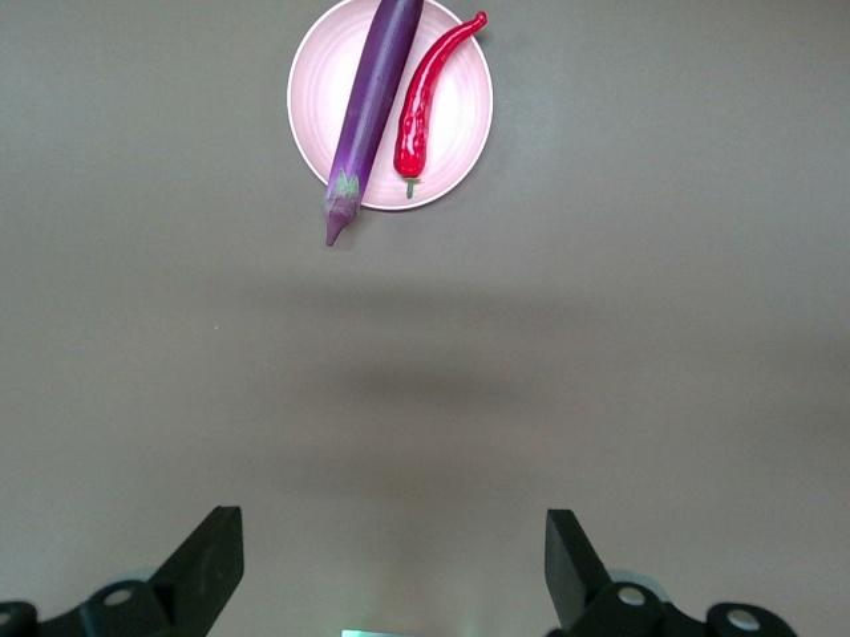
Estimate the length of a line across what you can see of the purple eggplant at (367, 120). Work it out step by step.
Physical size ≈ 3.8 cm
Opposite edges: (346, 113), (385, 126)
Size in pixels = √((385 - 346)² + (126 - 113)²) = 41 px
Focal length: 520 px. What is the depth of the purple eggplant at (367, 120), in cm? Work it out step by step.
Depth = focal length · physical size / size in pixels = 520 · 3.8 / 41 = 48.2 cm
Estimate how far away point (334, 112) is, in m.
0.510
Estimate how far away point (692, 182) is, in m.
0.525
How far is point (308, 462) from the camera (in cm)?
61.1
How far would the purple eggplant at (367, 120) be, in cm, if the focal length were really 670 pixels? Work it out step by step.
Depth = focal length · physical size / size in pixels = 670 · 3.8 / 41 = 62.1 cm
